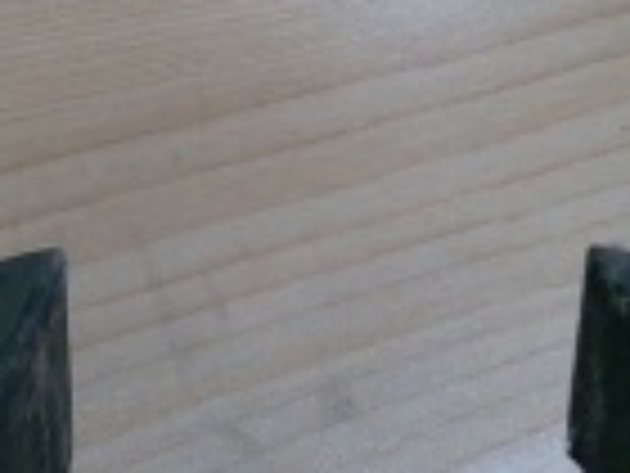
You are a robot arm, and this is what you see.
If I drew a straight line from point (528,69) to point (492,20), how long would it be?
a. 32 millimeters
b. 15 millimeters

b

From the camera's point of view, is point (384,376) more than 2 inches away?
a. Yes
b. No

a

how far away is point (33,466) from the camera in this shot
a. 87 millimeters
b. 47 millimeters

a

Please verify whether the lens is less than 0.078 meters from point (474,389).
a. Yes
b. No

b

